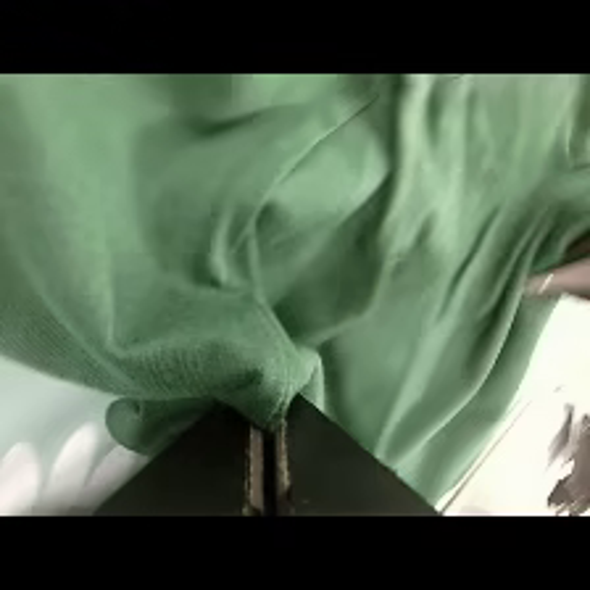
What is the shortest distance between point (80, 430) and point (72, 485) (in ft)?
0.067

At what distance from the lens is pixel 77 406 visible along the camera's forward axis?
0.205m

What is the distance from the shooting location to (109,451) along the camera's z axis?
0.722 ft

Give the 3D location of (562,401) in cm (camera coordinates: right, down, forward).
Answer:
(26.2, 8.8, 57.6)

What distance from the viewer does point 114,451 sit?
0.727 feet

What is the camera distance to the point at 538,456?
22.51 inches

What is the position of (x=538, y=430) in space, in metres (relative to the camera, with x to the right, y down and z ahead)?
(0.230, 0.109, 0.551)

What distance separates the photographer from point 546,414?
55.4cm

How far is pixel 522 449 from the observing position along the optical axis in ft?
1.754

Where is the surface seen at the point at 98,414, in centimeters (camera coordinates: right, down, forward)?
(-5.9, 3.7, 21.2)

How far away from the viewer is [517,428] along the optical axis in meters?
0.508

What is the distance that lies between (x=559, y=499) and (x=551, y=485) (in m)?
0.042

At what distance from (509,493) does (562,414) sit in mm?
100

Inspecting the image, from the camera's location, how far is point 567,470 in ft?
2.152

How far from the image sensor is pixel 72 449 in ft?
0.686
